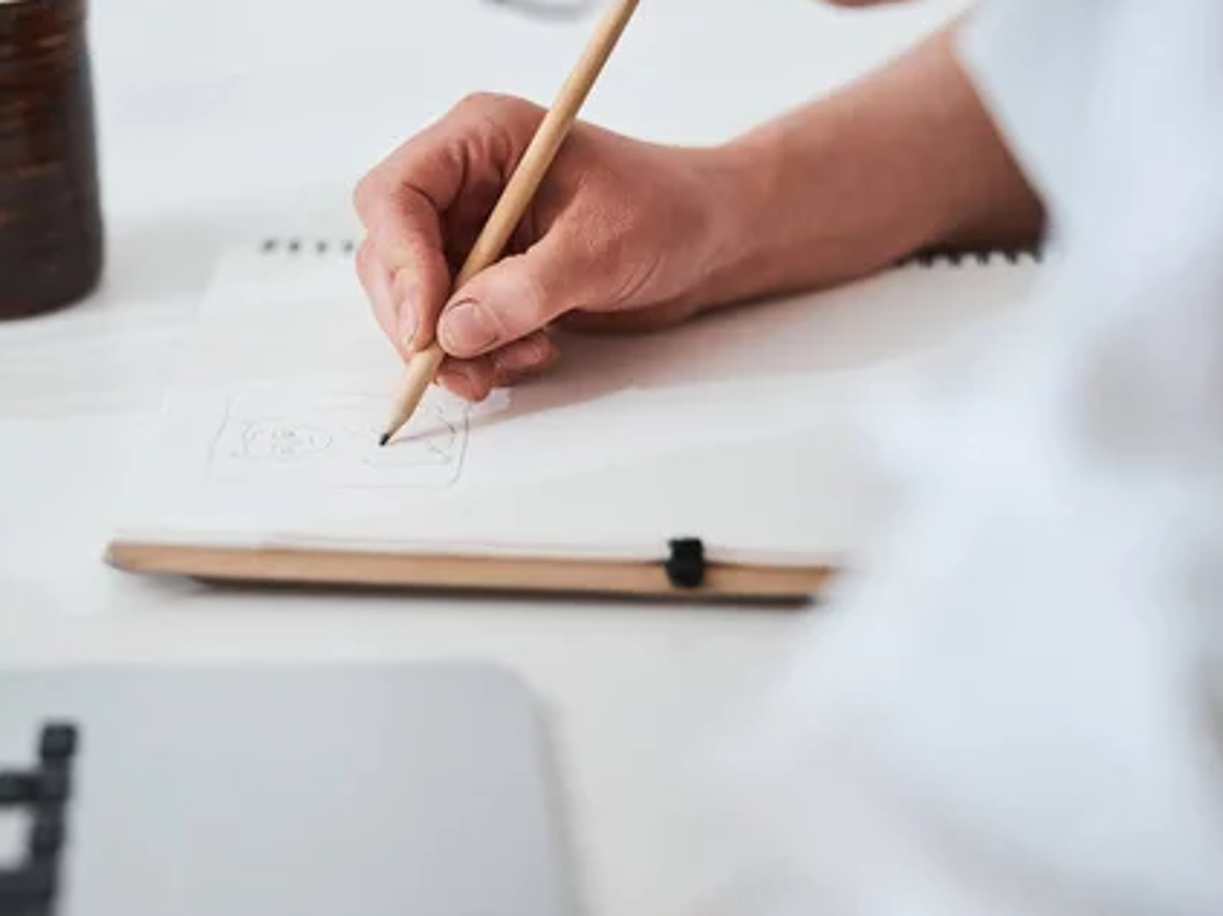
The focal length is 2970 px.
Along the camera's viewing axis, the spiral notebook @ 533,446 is 31.9 inches out.
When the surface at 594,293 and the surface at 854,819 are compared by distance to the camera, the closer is the surface at 854,819.
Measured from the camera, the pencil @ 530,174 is 32.6 inches away.
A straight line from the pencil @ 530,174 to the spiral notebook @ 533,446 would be 3.1 inches long.
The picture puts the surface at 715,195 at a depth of 34.8 inches.
